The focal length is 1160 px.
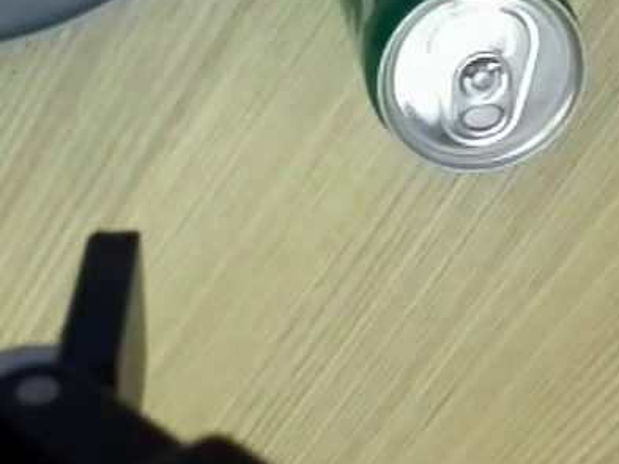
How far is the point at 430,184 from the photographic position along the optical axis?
1.426 feet

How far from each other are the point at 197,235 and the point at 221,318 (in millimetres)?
39

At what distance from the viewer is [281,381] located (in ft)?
1.557

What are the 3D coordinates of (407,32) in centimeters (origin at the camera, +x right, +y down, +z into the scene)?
(2.5, -5.1, 29.3)

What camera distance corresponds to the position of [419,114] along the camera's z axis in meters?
0.302

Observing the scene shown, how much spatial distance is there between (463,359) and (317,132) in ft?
0.387

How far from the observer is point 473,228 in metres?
0.445

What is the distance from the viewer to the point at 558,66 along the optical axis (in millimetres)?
301

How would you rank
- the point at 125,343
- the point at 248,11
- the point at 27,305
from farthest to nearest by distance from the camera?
the point at 27,305, the point at 248,11, the point at 125,343

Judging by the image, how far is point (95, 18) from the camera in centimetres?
39.3

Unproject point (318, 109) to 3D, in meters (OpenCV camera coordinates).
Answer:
(0.003, -0.045, 0.417)

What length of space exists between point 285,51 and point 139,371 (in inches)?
10.57

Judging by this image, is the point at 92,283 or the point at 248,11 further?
the point at 248,11

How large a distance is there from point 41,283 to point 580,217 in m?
0.208

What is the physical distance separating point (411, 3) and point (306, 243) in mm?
165

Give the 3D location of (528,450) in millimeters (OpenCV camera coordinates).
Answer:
(91, 91, 500)

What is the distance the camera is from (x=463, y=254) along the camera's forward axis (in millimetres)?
450

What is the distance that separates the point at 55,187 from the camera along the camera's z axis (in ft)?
1.392

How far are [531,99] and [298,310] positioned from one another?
17.9 cm

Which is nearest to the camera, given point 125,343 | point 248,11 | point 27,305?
point 125,343

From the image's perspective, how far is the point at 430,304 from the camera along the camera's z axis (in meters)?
0.461

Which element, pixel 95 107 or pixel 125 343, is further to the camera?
pixel 95 107
